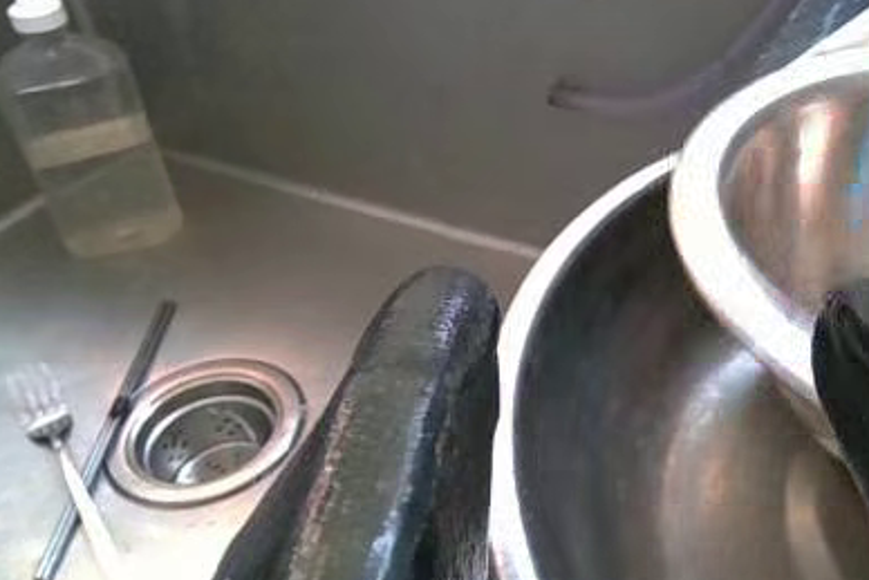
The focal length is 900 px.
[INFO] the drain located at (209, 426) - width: 102 mm
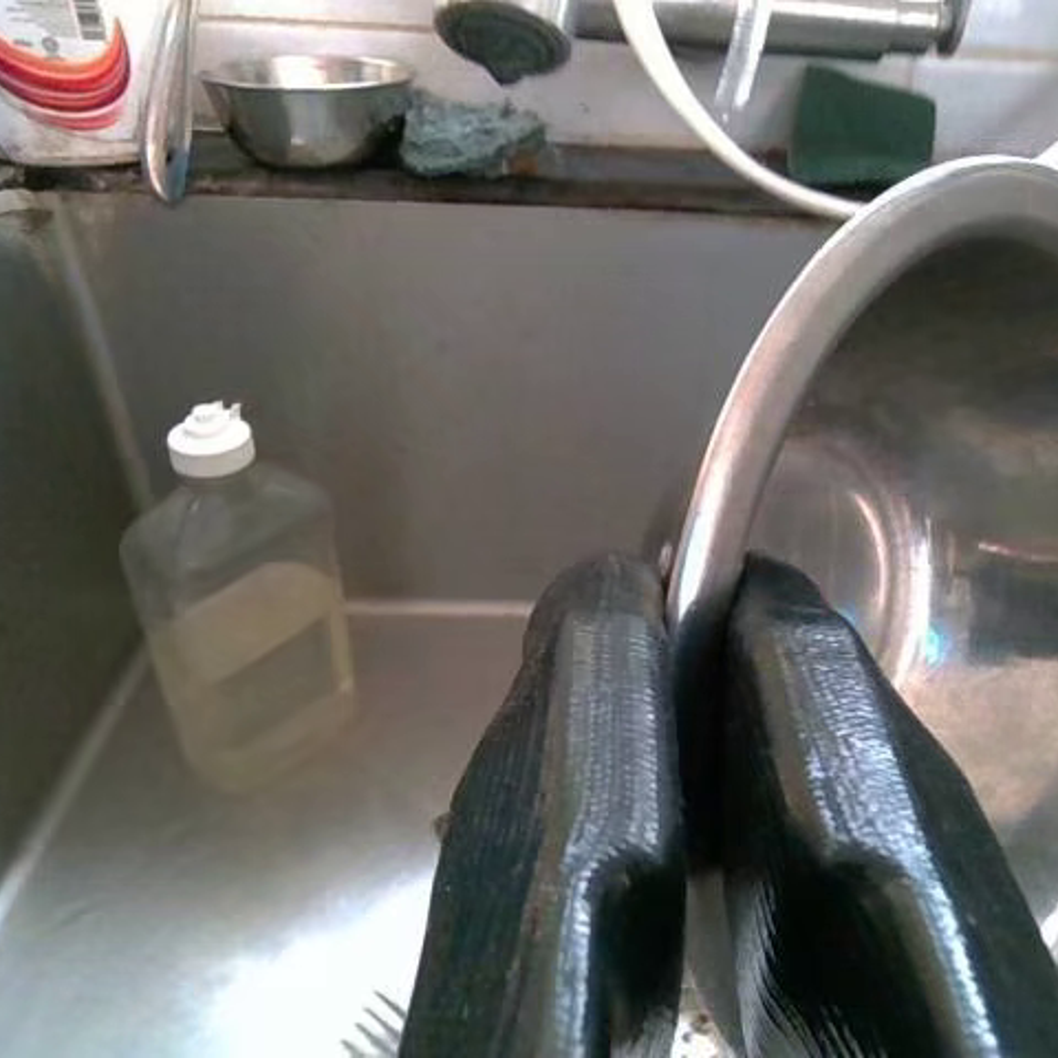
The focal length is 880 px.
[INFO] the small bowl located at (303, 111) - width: 72 mm
